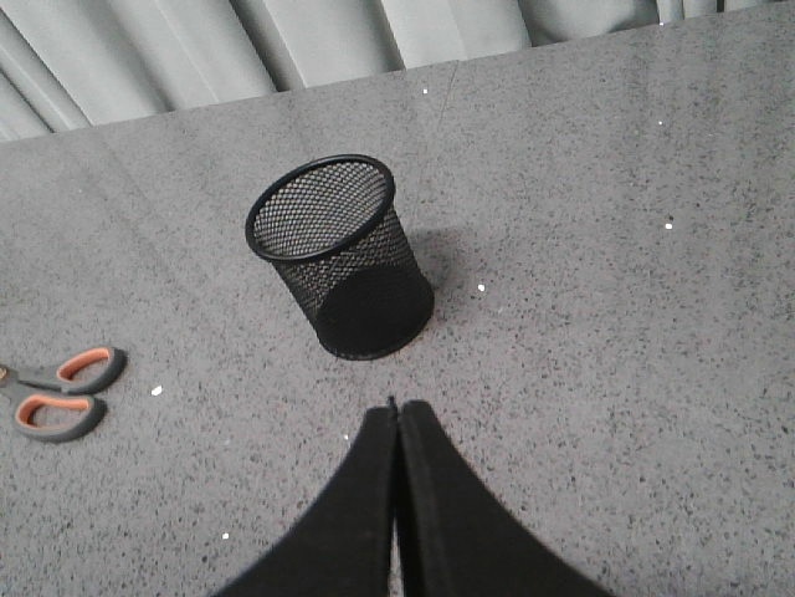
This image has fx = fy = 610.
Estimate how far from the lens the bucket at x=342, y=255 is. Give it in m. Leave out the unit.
0.315
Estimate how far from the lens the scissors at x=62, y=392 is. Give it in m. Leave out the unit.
0.441
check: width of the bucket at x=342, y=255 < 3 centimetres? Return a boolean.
false
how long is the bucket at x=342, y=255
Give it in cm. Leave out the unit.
12.4
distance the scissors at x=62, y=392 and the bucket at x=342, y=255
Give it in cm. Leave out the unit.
26.4
